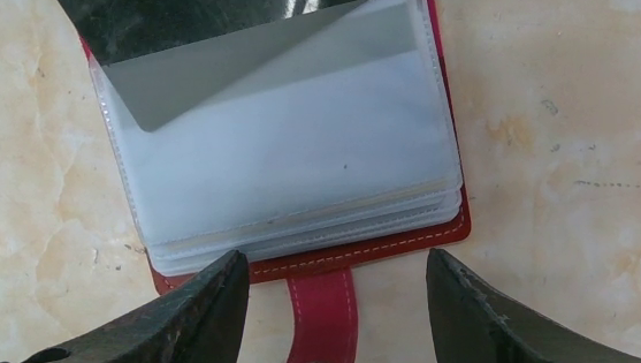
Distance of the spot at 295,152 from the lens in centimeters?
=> About 14.0 centimetres.
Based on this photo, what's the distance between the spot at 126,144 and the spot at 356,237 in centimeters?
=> Just about 7.1 centimetres.
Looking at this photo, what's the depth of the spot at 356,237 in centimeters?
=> Maybe 15.0 centimetres.
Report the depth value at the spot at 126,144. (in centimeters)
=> Around 14.2 centimetres.
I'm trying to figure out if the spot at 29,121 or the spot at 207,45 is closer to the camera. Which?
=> The nearer one is the spot at 207,45.
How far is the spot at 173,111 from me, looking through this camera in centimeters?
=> 14.0 centimetres from the camera.
